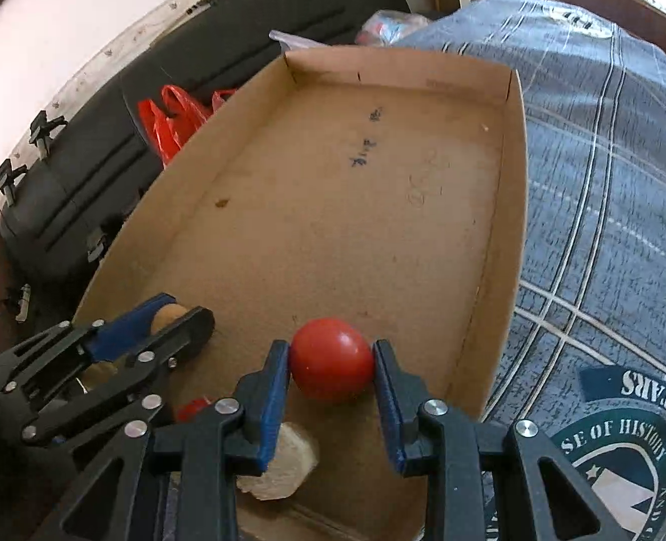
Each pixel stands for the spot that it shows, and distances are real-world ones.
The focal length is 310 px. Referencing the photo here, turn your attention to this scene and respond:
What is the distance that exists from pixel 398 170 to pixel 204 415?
0.16 meters

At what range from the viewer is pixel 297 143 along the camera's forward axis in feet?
0.68

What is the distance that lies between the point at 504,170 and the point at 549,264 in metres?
0.06

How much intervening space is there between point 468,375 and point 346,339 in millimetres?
48

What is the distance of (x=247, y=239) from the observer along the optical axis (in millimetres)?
175

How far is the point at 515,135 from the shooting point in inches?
5.56

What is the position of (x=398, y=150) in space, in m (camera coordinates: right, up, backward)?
(0.041, 0.075, -0.181)

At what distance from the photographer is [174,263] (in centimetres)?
18.2

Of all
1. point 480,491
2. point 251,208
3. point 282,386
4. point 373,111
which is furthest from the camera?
point 373,111

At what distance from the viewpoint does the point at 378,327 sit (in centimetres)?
13.4

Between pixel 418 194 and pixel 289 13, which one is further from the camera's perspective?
pixel 289 13

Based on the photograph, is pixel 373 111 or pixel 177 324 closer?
pixel 177 324

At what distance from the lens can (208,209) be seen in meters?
0.20

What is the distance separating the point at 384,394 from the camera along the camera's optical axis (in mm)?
88

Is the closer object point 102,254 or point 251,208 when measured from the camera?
point 251,208

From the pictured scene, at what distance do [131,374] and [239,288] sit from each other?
7.8 centimetres

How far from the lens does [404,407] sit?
7.6cm

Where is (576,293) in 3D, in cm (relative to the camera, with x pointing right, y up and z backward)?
(11.9, -1.1, -11.5)

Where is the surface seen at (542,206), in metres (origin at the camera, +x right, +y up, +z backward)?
(0.118, 0.036, -0.143)

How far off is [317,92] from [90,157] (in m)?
0.96

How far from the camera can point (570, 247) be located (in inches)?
4.98

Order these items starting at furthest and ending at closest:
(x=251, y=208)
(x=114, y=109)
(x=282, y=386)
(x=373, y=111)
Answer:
(x=114, y=109) > (x=373, y=111) > (x=251, y=208) > (x=282, y=386)

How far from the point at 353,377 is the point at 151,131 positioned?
0.90 metres
